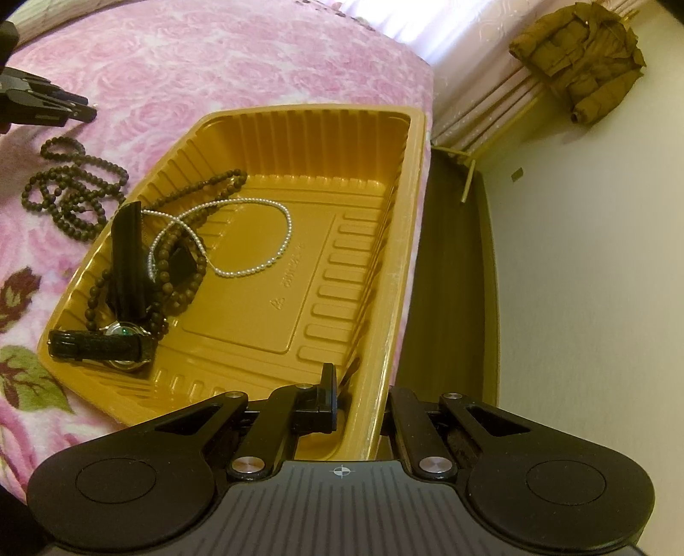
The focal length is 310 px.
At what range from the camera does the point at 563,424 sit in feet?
2.57

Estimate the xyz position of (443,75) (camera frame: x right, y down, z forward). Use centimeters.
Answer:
(57.9, -122.9, 140.7)

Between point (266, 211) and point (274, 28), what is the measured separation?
0.68m

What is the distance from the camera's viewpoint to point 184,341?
0.649 ft

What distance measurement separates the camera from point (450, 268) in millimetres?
1392

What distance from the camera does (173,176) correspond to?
0.748 feet

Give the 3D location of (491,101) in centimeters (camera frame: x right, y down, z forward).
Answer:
(85.0, -108.6, 140.5)

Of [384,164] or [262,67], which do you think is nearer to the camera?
[384,164]

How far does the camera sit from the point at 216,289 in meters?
0.22

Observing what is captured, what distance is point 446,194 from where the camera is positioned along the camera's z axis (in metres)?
1.67

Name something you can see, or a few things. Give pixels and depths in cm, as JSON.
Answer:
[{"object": "yellow tray", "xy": [396, 273], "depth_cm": 13.5}]

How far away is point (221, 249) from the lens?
0.24 m

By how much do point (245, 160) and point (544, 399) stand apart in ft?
3.67

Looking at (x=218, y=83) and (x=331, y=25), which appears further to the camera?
(x=331, y=25)

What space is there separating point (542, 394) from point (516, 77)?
158.0cm

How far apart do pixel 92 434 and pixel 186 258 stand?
0.15 meters

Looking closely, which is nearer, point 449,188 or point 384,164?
point 384,164

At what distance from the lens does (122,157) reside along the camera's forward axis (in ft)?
0.82
